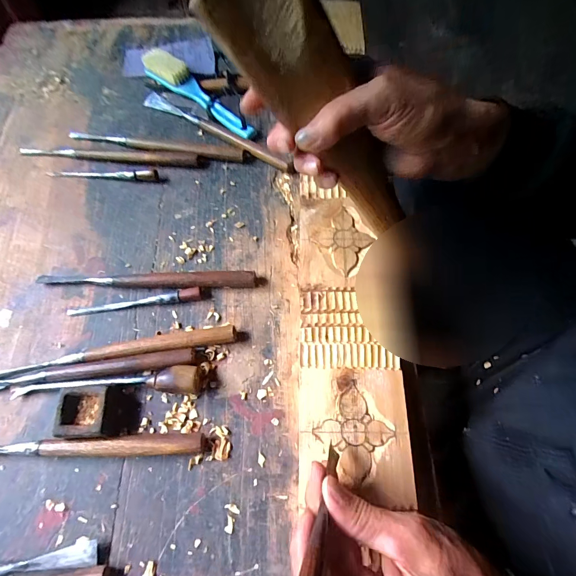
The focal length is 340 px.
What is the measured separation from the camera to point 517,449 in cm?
33.1

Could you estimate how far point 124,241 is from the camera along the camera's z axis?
43.3 centimetres

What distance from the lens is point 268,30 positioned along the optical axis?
20.9cm

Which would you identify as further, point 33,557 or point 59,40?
point 59,40

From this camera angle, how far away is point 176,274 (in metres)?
0.394

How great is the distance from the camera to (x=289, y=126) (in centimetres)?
24.4

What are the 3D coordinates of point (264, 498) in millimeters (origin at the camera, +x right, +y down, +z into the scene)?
(-21, 194, 315)

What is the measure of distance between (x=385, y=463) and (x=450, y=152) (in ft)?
0.861

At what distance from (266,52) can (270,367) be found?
0.899 ft

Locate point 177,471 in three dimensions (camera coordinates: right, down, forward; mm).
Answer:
(-105, 175, 327)

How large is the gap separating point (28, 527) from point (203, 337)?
0.743ft

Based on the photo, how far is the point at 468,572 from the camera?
0.679 ft

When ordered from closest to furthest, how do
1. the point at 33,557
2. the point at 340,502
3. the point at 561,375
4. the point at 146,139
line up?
the point at 340,502 → the point at 33,557 → the point at 561,375 → the point at 146,139

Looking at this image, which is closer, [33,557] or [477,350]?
[33,557]

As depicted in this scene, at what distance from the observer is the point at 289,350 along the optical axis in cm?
36.8

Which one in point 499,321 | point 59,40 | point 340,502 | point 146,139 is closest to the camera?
point 340,502

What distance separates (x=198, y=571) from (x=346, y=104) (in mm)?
388

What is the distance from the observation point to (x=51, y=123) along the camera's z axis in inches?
20.42

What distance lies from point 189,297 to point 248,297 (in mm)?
67

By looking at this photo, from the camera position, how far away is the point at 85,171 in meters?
0.475

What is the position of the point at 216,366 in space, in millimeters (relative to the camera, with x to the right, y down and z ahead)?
(-77, 83, 365)

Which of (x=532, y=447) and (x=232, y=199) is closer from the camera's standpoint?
(x=532, y=447)

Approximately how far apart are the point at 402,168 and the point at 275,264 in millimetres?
184
